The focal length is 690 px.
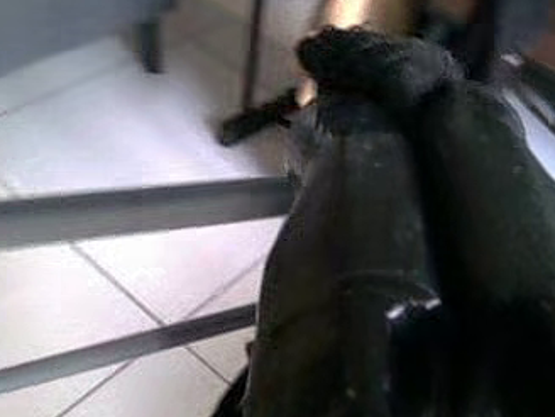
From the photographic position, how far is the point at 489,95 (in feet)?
0.268

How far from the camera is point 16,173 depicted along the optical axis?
1.114 meters

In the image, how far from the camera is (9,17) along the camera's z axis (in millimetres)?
1009

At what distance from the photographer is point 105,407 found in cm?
86.8

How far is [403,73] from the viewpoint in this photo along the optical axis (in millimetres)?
80

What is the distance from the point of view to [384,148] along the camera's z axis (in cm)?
7.5

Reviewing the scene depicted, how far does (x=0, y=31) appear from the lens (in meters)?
1.014
